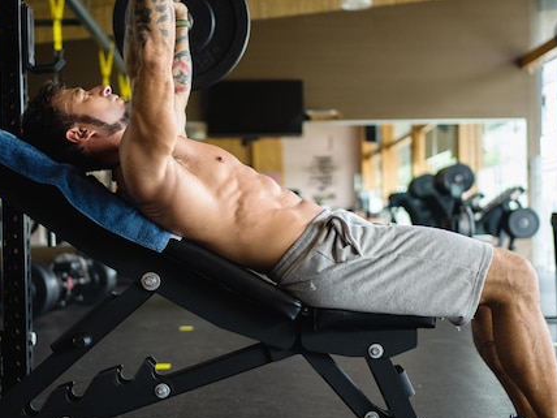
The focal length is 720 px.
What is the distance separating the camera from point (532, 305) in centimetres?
160

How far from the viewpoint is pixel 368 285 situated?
1.53 m

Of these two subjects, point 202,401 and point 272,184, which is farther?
point 202,401

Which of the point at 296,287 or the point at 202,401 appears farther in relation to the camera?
the point at 202,401

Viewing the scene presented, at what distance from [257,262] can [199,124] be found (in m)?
7.64

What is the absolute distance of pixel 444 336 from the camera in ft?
12.5

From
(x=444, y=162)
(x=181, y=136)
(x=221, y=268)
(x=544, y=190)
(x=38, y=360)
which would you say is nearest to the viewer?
(x=221, y=268)

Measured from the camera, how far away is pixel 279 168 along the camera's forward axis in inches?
589

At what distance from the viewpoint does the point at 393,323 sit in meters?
1.54

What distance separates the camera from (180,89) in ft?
6.08

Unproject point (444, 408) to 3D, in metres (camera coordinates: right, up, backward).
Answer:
(0.53, -0.63, -2.29)

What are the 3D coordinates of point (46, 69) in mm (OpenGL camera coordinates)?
(-679, 407, -2093)

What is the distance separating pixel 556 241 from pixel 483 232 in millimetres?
2802

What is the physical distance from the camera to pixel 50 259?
5784 millimetres

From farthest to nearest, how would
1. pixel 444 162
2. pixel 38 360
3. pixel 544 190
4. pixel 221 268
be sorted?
1. pixel 444 162
2. pixel 544 190
3. pixel 38 360
4. pixel 221 268

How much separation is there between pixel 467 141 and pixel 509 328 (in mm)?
9545

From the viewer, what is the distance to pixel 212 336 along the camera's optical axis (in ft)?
12.1

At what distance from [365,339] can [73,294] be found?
3.48 metres

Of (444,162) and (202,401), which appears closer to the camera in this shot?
(202,401)

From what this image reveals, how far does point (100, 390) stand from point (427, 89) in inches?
310

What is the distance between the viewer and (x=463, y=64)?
8885mm

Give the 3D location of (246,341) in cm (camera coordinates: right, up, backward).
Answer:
(-16, -66, -357)

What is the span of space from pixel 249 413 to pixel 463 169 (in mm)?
5031
